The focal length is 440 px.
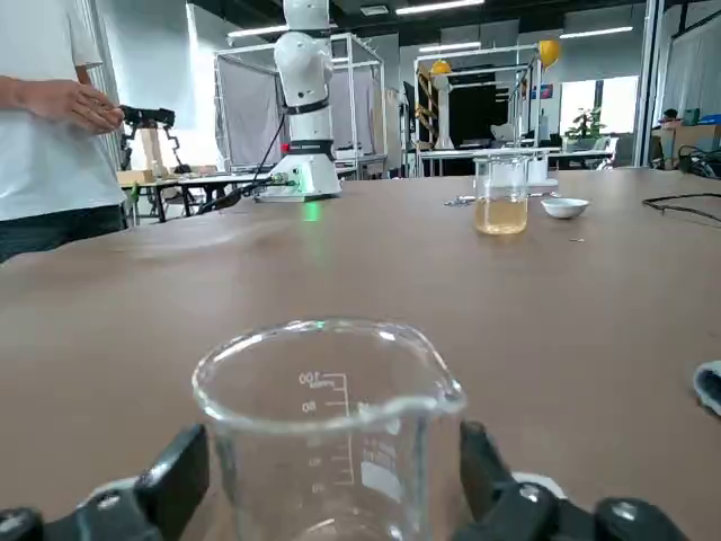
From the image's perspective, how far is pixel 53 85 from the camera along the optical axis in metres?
0.85

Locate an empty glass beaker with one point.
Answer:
(327, 393)

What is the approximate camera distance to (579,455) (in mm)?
172

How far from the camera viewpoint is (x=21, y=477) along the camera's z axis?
0.585 ft

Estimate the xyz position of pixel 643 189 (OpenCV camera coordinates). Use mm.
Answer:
(617, -181, 948)

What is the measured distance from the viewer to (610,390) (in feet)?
0.71

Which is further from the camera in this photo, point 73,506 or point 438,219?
point 438,219

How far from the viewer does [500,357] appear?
0.840 feet

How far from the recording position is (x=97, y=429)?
0.21 m

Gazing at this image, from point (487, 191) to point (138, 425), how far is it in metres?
0.50

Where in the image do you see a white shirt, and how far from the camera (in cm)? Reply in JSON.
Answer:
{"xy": [45, 124], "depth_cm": 92.1}

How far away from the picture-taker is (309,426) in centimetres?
13.0

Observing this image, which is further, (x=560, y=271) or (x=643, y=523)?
(x=560, y=271)

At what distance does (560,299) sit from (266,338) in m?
0.26

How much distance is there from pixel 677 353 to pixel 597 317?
61 millimetres

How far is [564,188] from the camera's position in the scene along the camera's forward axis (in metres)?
1.06

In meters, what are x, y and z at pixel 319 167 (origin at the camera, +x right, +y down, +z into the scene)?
(-0.110, -0.272, 1.129)

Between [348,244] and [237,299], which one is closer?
[237,299]

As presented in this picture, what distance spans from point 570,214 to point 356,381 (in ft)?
1.95
